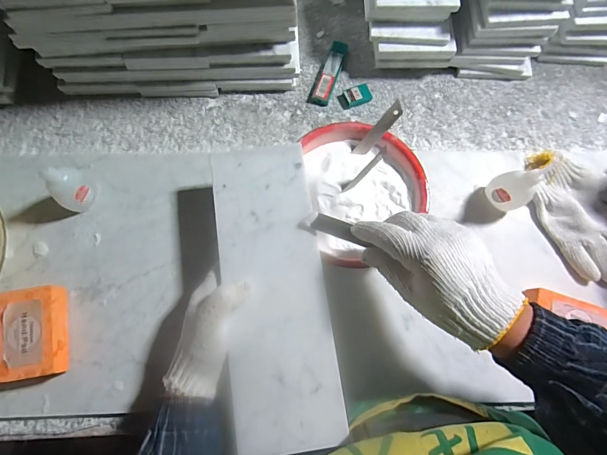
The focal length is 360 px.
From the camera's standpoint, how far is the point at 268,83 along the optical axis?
1.594 ft

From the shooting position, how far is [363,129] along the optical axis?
1.377 ft

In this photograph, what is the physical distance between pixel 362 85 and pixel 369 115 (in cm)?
4.1

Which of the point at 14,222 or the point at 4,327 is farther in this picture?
the point at 14,222

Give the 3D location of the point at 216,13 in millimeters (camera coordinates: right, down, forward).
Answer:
(-96, -234, 395)

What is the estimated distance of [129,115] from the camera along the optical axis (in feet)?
1.580

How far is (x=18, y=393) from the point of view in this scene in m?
0.379

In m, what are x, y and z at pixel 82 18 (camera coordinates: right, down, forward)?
(-0.233, -0.221, 0.382)

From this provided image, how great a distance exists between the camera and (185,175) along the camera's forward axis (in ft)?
1.483

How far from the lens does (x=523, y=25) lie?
17.91 inches

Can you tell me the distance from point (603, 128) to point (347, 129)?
14.30 inches

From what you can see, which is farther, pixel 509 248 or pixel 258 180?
pixel 509 248

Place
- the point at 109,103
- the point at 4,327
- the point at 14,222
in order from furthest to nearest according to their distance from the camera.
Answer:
the point at 109,103, the point at 14,222, the point at 4,327

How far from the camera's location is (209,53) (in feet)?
1.436

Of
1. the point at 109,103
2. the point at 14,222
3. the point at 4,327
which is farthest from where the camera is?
the point at 109,103

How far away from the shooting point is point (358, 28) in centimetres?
53.4

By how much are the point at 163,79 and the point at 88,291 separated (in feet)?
0.915

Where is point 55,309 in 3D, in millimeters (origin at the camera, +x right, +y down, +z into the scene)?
(-264, 87, 379)

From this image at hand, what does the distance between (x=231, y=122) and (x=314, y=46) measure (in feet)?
0.543

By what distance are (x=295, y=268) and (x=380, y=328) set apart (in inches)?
4.85

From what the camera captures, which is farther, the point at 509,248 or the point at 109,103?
the point at 109,103

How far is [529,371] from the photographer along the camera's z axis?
27.4 cm

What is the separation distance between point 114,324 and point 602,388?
0.451 metres
